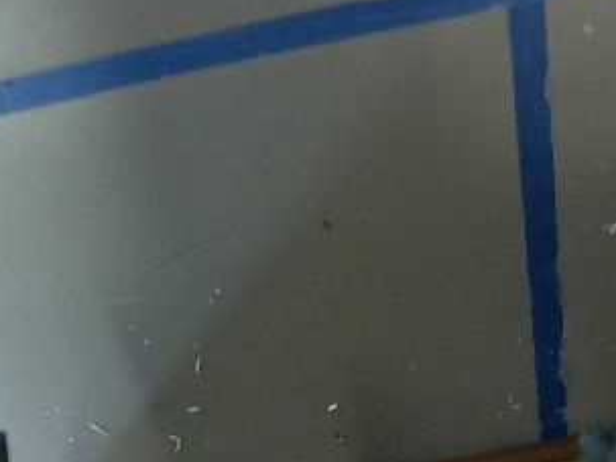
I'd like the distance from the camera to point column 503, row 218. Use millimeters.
About 286 millimeters from the camera.

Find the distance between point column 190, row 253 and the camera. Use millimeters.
About 284 millimeters from the camera.

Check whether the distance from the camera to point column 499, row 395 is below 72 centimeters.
yes

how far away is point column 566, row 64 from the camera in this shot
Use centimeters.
Depth: 26.3 centimeters.

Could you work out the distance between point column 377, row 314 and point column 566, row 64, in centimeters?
Around 9.3 centimeters.

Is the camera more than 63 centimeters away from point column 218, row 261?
no

